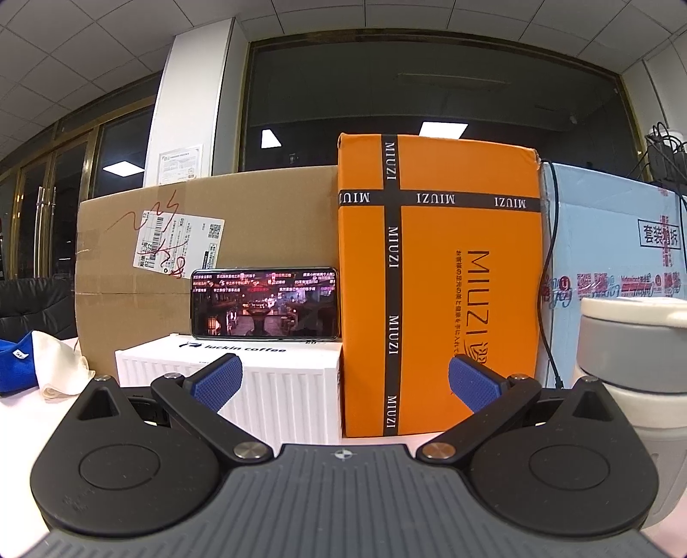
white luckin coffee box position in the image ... (257, 373)
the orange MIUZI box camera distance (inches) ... 11.3
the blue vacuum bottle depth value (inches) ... not found
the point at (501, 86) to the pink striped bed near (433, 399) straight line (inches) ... not visible
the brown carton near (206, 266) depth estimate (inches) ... 14.1
